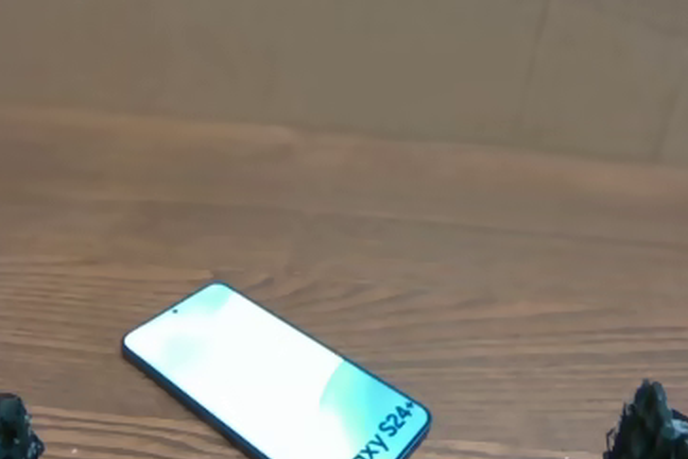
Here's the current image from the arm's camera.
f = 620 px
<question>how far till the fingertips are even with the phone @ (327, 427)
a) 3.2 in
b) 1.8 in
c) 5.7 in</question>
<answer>c</answer>
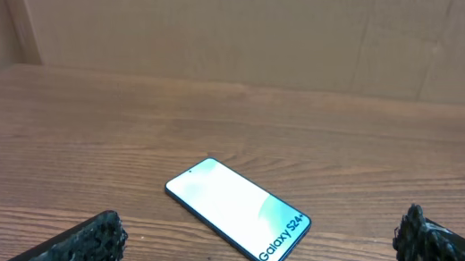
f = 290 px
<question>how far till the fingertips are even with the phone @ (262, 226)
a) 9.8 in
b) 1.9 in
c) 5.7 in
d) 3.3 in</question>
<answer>c</answer>
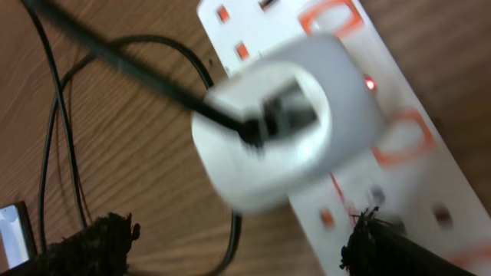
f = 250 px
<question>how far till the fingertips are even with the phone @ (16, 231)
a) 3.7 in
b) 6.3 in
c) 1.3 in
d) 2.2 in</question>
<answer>b</answer>
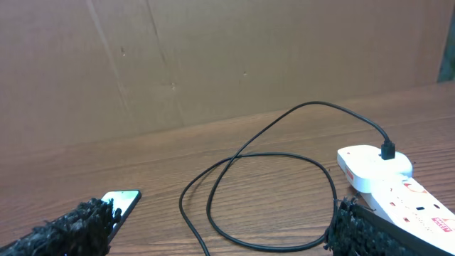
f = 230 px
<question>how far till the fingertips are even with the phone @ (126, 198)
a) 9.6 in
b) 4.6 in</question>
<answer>a</answer>
